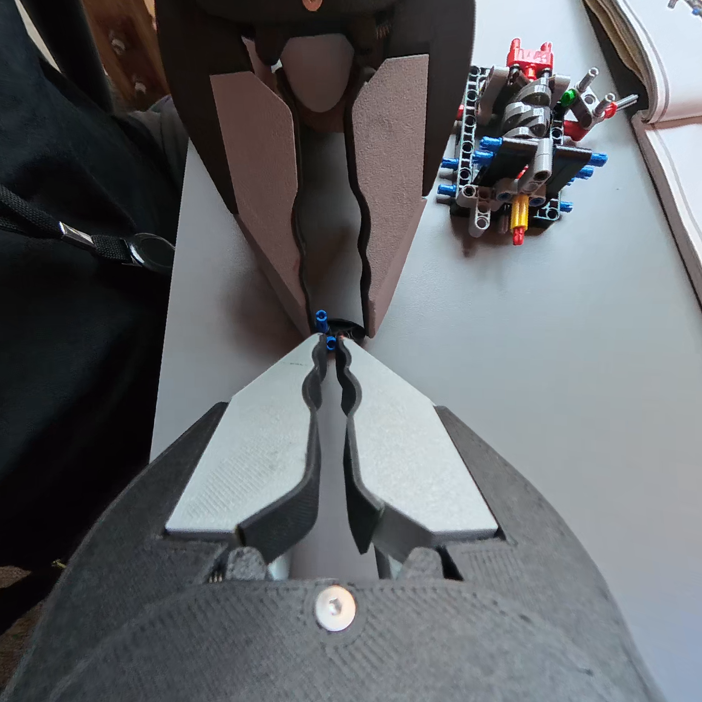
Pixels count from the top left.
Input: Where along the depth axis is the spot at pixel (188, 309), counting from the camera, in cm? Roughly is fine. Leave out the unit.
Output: 17
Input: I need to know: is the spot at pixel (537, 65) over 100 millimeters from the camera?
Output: yes
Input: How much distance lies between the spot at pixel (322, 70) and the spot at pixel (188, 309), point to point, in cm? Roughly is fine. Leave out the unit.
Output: 12
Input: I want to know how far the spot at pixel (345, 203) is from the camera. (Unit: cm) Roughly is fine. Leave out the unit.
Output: 19
